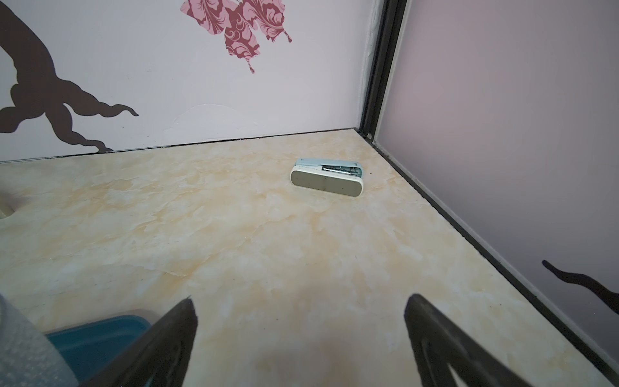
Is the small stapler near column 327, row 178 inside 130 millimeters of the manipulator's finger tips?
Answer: No.
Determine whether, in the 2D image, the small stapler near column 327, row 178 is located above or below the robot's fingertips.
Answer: Above.
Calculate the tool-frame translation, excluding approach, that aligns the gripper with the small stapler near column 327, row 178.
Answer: Right by 34 millimeters / down by 41 millimeters.
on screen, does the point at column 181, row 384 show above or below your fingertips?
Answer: Below.
